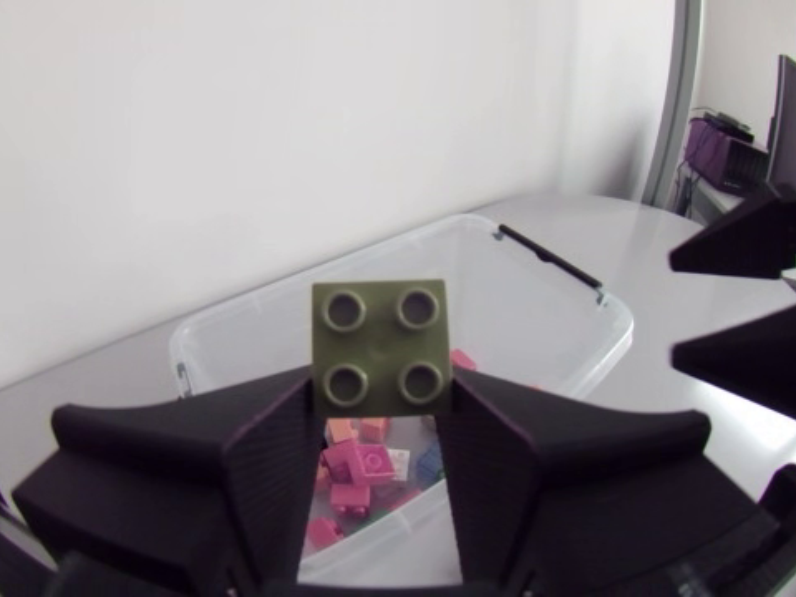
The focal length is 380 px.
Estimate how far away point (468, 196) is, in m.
0.725
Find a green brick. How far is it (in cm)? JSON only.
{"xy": [380, 320], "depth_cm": 7.6}
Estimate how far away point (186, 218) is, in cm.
45.1
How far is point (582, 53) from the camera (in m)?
0.697
